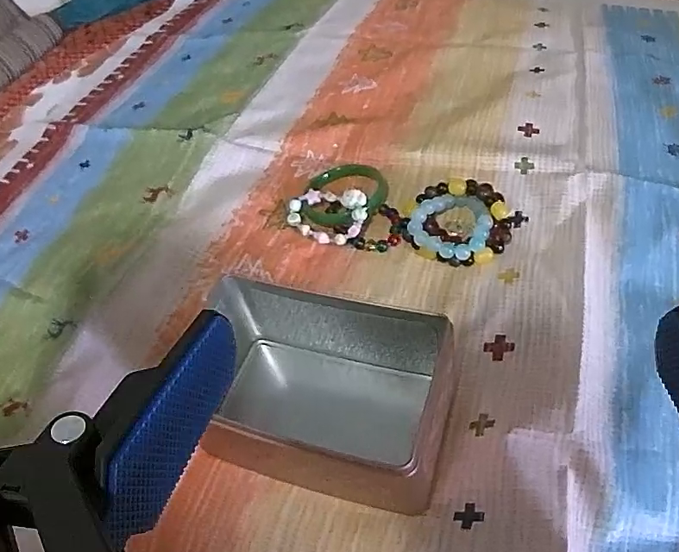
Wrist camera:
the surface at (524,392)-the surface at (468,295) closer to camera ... surface at (524,392)
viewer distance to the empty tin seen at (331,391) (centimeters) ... 33
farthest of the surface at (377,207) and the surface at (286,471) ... surface at (377,207)
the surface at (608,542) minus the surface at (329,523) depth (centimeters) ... -4
